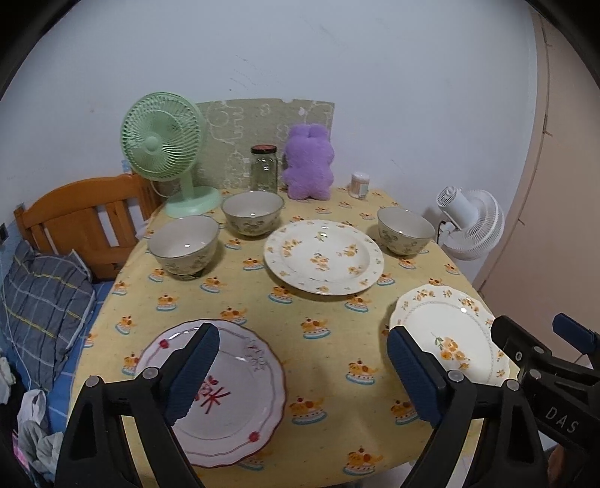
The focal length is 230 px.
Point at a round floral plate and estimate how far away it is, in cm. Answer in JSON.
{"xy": [322, 255], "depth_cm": 42.6}
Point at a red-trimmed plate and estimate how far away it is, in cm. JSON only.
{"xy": [232, 394], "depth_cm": 21.9}
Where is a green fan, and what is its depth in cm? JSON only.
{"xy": [165, 150], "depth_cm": 37.6}
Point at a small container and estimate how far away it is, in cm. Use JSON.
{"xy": [359, 184], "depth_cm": 63.8}
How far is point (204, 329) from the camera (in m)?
0.104
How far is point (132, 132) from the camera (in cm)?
33.4
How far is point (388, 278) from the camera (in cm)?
39.3
